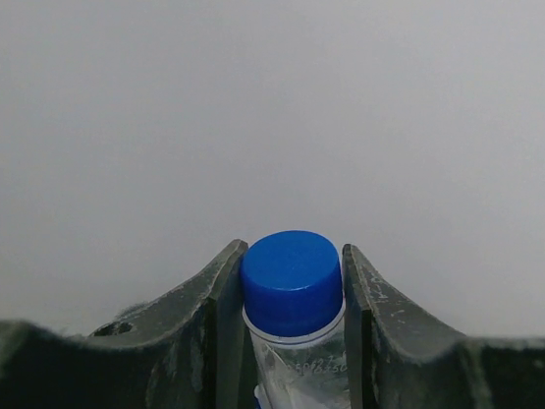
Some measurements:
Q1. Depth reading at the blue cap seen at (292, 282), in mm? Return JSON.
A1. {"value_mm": 116}

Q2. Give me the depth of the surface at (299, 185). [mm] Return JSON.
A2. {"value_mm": 292}

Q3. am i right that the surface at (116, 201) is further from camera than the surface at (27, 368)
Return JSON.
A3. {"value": true}

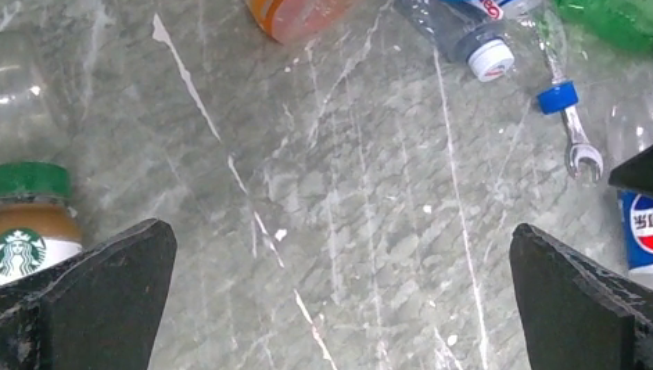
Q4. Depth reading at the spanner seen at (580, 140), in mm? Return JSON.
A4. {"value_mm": 492}

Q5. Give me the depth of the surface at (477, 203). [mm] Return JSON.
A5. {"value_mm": 456}

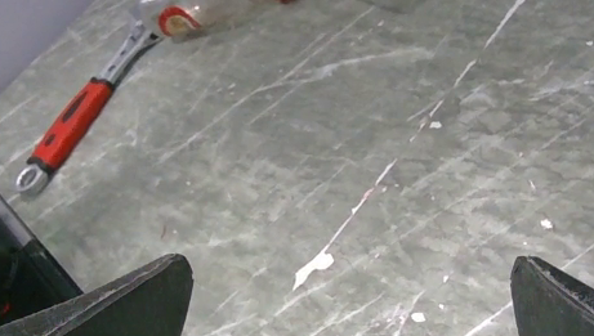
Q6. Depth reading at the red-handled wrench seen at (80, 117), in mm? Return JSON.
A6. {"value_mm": 576}

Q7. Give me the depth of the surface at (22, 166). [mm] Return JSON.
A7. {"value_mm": 598}

